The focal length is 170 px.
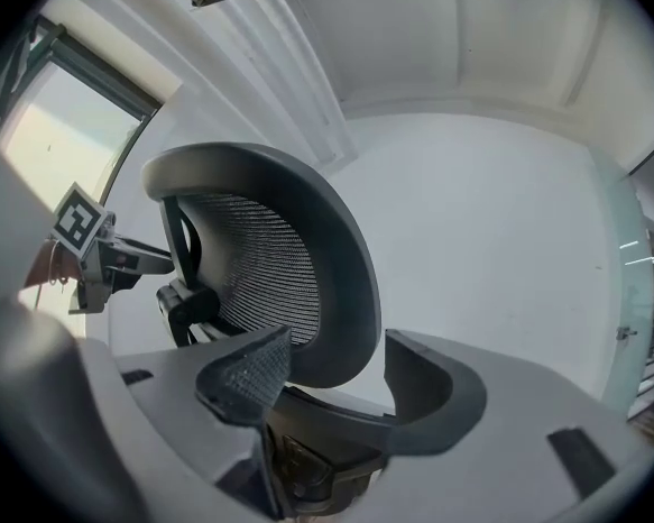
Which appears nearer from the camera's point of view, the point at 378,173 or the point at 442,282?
the point at 442,282

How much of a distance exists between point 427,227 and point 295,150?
1.118 m

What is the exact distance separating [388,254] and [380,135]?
0.946m

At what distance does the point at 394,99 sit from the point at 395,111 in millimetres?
228

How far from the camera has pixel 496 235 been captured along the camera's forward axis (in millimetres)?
642

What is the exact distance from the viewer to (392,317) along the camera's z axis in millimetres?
821

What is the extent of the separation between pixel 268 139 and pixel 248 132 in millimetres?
174

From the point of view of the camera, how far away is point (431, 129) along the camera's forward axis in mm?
890

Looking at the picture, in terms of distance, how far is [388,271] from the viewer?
0.872m

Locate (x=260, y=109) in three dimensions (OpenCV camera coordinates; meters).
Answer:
(-0.438, -0.949, 0.806)

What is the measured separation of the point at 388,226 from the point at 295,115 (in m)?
0.895

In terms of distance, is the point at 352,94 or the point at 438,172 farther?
the point at 352,94

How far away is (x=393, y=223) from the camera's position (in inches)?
35.69

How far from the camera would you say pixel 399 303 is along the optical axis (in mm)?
816

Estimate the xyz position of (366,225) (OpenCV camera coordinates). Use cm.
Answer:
(23.4, -21.8, 97.7)

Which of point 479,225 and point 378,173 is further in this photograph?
point 378,173

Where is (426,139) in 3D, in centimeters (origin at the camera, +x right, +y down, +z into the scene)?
(68.7, -84.4, 89.4)

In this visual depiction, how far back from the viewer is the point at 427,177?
0.856m

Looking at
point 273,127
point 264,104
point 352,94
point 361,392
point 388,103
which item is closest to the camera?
point 361,392

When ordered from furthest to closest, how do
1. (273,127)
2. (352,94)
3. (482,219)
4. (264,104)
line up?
(352,94) → (273,127) → (264,104) → (482,219)

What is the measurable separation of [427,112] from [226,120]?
145.6 centimetres

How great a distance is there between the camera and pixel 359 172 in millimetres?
1072

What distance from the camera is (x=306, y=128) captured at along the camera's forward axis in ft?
3.047
